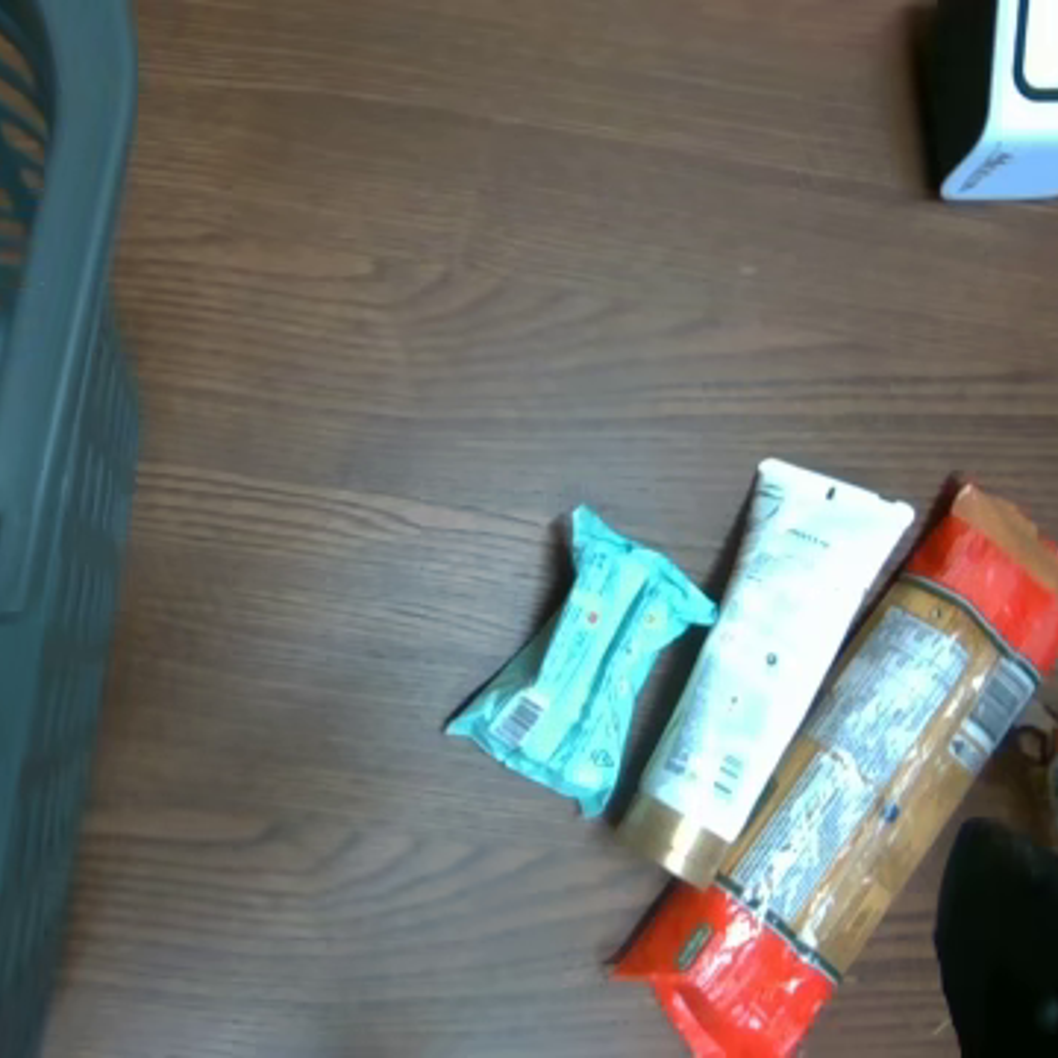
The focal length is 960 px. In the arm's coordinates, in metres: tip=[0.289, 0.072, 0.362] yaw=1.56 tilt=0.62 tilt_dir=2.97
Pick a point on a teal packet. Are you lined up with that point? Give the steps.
Teal packet: at (548, 718)
Spot straight below the gripper: (331, 716)
Error right in the image ≈ 0.098 m
Error up in the image ≈ 0.001 m
Image right, in the arm's axes = (cos(yaw), sin(yaw)) = (cos(1.56), sin(1.56)) = (0.011, 1.000)
Image up, in the arm's axes = (-sin(yaw), cos(yaw)) = (-1.000, 0.011)
Move = error right * image right + error up * image up = 0.098 * (0.011, 1.000) + 0.001 * (-1.000, 0.011) = (0.000, 0.098) m
Goal = tip + move = (0.289, 0.072) + (0.000, 0.098) = (0.289, 0.170) m
Distance to move = sqrt(0.000^2 + 0.098^2) = 0.098 m
Lined up (within 0.02 m)? 0.098 >= 0.02, so no
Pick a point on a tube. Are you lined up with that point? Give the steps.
Tube: at (827, 527)
Spot straight below the gripper: (331, 716)
Error right in the image ≈ 0.238 m
Error up in the image ≈ 0.094 m
Image right, in the arm's axes = (cos(yaw), sin(yaw)) = (cos(1.56), sin(1.56)) = (0.011, 1.000)
Image up, in the arm's axes = (-sin(yaw), cos(yaw)) = (-1.000, 0.011)
Move = error right * image right + error up * image up = 0.238 * (0.011, 1.000) + 0.094 * (-1.000, 0.011) = (-0.091, 0.239) m
Goal = tip + move = (0.289, 0.072) + (-0.091, 0.239) = (0.198, 0.311) m
Distance to move = sqrt((-0.091)^2 + 0.239^2) = 0.256 m
Lined up (within 0.02 m)? 0.256 >= 0.02, so no
